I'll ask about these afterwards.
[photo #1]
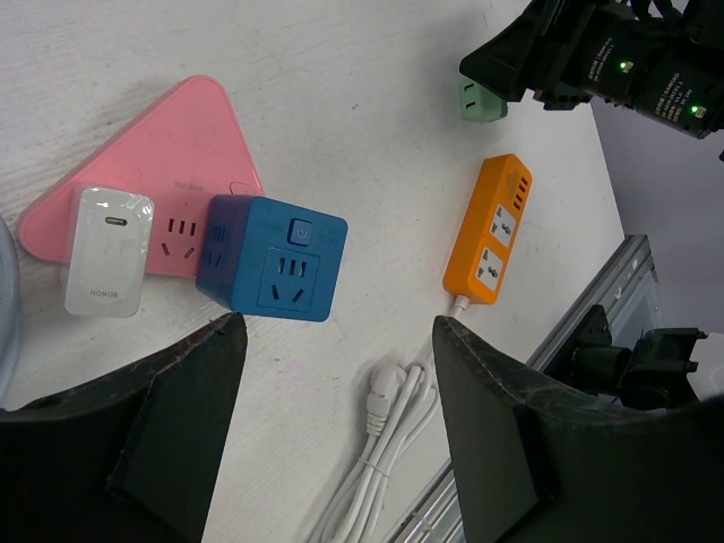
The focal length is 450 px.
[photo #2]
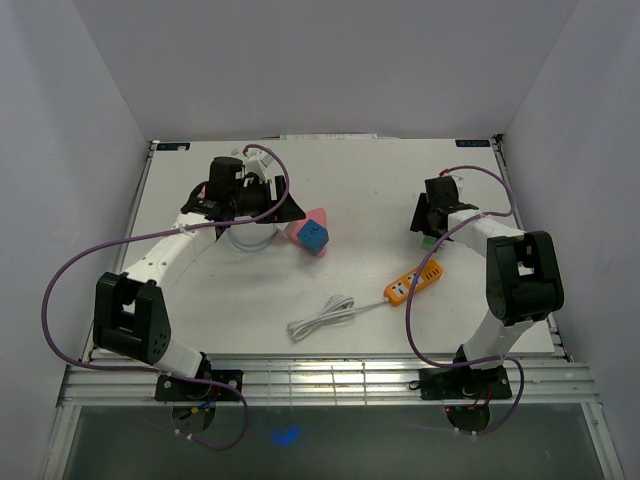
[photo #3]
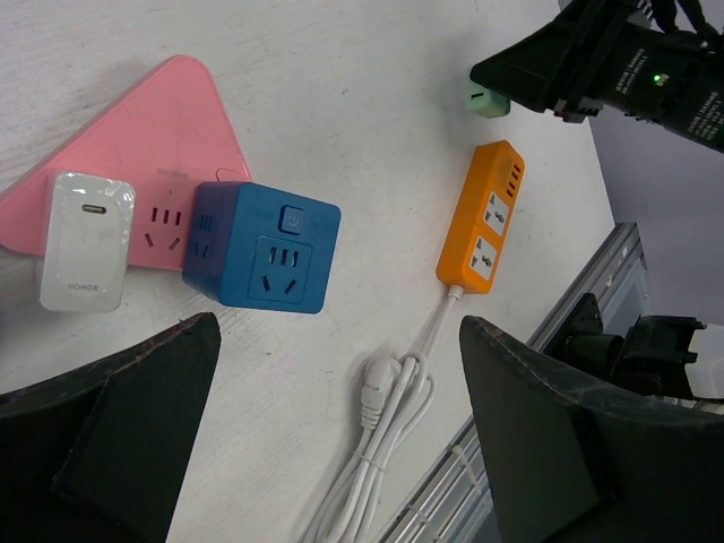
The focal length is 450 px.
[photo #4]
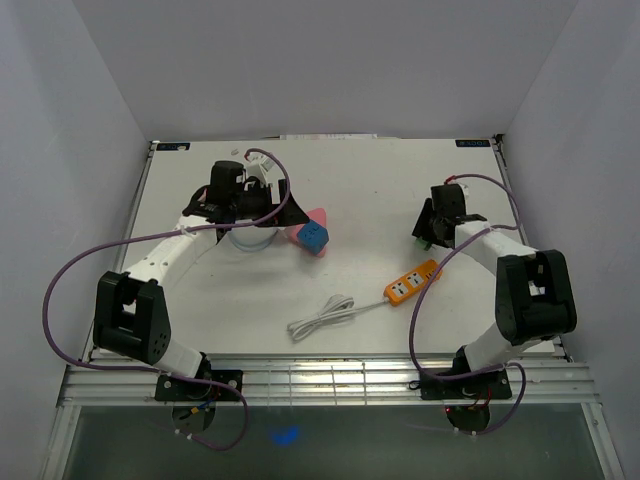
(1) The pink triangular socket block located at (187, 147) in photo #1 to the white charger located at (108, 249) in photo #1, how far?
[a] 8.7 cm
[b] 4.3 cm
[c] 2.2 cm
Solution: [a]
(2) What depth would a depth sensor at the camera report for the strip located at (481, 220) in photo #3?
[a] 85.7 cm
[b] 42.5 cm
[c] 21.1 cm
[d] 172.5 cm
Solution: [b]
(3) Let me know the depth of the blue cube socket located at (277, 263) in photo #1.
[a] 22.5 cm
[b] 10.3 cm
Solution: [a]
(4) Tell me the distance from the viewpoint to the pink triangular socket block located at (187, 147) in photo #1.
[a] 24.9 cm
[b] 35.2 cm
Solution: [a]
